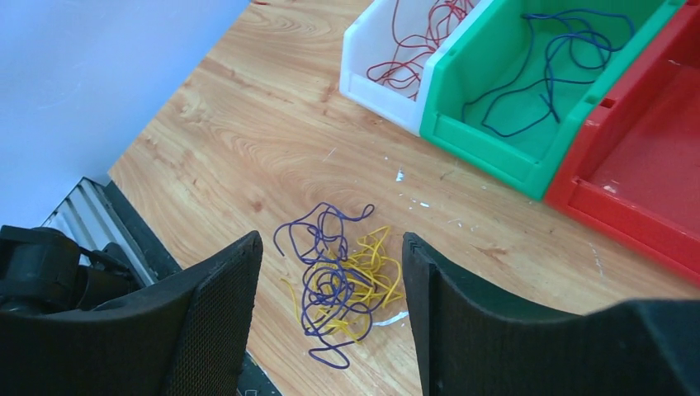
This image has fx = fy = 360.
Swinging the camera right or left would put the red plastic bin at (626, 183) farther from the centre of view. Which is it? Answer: left
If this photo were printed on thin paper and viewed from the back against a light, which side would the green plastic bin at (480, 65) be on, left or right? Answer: left
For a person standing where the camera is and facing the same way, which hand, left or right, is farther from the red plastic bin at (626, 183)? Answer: left
